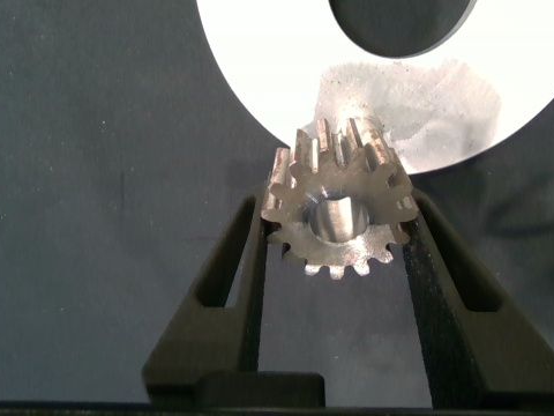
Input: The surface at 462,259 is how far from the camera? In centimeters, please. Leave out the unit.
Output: 9
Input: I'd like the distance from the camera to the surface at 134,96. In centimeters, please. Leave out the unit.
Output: 15
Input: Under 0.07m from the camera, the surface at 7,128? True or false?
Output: False
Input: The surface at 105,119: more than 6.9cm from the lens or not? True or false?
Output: True
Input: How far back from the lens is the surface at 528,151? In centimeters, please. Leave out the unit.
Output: 15
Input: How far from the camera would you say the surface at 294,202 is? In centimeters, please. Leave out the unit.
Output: 10
